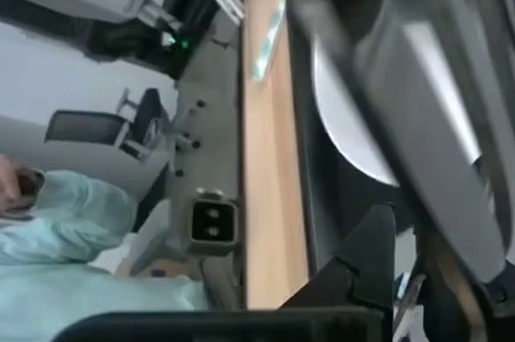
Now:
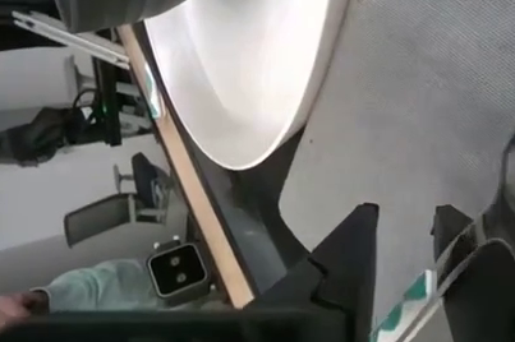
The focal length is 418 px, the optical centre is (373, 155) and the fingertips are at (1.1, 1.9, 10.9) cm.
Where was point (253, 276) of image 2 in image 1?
[316, 263]
